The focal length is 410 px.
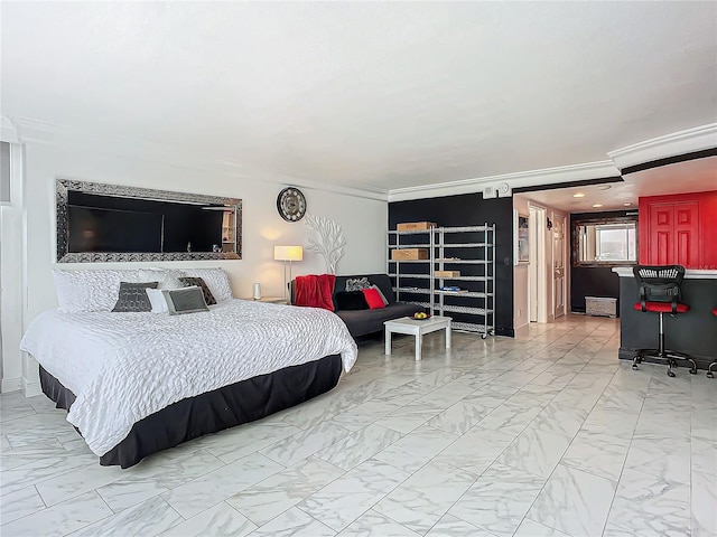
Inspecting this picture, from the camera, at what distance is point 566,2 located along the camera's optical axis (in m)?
1.95

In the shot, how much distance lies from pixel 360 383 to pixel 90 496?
7.72ft

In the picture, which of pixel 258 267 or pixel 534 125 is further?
pixel 258 267

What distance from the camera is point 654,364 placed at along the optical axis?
470cm

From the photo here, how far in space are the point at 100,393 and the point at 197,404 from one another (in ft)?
1.95

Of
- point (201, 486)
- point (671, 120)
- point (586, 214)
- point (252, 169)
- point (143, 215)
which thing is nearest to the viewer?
point (201, 486)

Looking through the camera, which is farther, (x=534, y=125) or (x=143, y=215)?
(x=143, y=215)

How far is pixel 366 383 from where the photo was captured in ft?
13.1

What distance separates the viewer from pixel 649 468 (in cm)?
238

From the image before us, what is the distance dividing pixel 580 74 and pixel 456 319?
182 inches

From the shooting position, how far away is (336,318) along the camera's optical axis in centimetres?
379

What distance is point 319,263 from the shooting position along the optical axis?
6508 mm

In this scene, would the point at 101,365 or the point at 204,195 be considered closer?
the point at 101,365

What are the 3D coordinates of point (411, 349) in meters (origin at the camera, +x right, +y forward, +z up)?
(0.71, 5.44, -1.08)

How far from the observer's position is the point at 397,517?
1.93 metres

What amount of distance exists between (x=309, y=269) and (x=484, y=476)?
175 inches

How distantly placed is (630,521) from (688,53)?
2614mm

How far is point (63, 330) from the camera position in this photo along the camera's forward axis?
117 inches

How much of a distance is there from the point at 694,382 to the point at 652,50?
3.27m

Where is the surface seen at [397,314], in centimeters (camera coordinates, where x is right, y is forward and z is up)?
(55, 588, -67)

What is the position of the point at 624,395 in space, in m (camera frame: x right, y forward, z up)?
(2.35, 3.62, -1.12)

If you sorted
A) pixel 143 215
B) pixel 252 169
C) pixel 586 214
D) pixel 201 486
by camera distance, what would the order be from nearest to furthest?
pixel 201 486 < pixel 143 215 < pixel 252 169 < pixel 586 214

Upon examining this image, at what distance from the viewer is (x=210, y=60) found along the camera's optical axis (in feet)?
8.18
